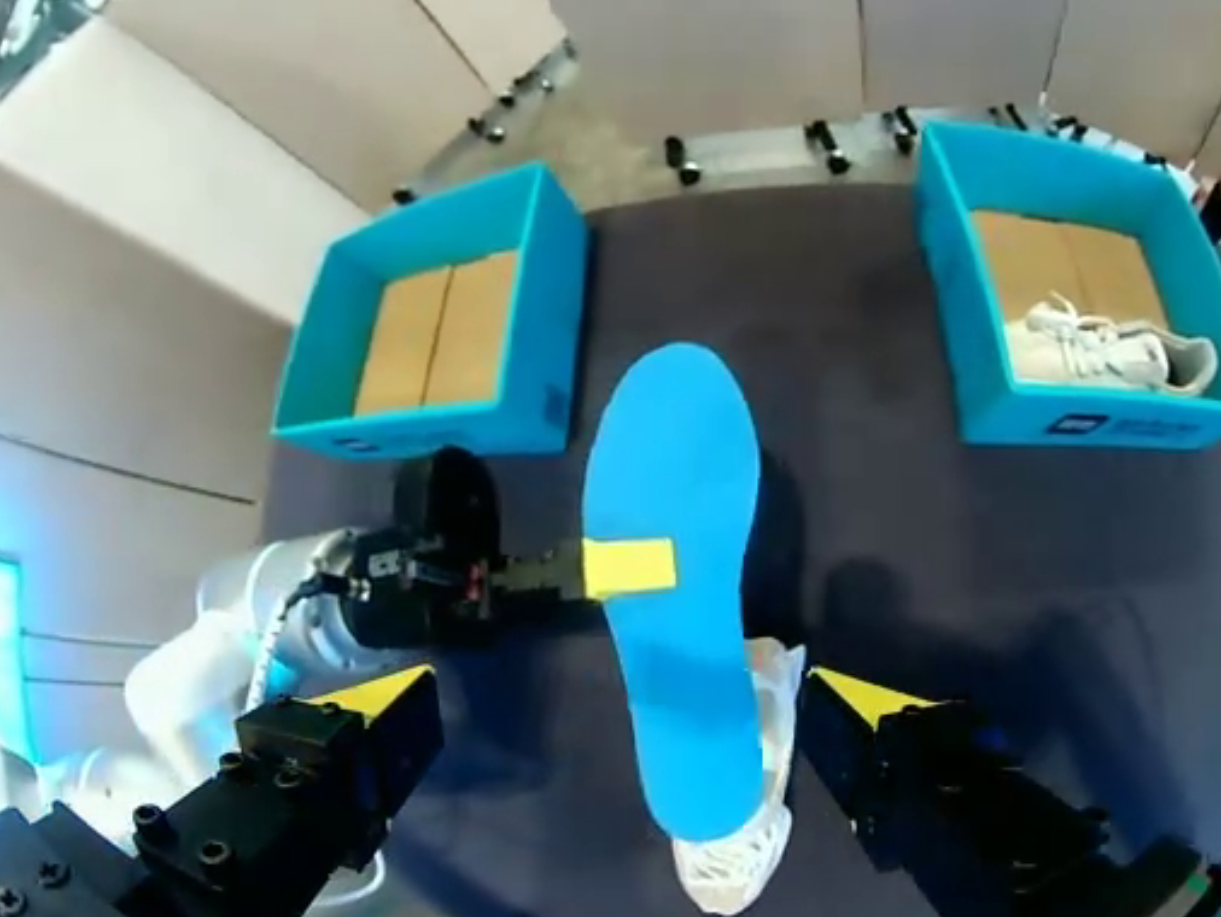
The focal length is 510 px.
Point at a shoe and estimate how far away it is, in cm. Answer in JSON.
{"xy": [749, 855], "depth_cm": 31.8}
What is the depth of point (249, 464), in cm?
150.2
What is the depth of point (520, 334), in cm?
44.1
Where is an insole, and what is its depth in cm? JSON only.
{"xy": [686, 597], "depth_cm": 22.4}
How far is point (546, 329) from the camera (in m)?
0.491
